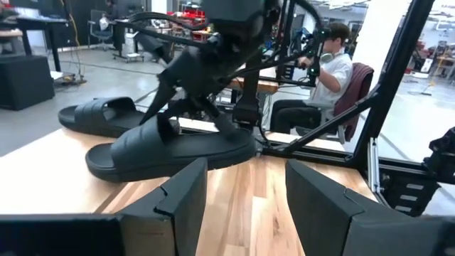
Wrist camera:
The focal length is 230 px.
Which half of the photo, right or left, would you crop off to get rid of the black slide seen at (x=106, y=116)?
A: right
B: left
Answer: B
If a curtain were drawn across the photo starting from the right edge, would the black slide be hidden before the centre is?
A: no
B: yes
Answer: A
